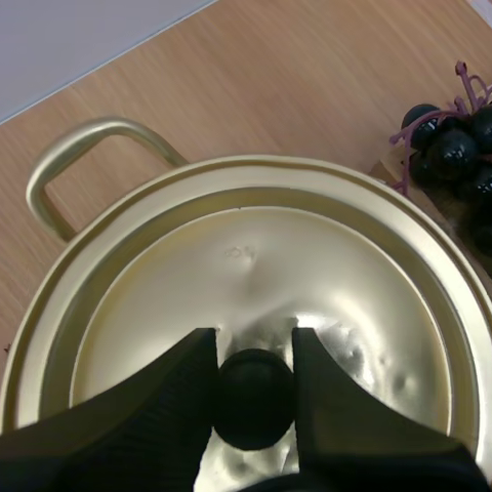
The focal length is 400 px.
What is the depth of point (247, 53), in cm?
24.2
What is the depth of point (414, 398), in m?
0.137
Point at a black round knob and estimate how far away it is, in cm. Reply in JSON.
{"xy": [254, 405], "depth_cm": 11.2}
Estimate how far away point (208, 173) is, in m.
0.147
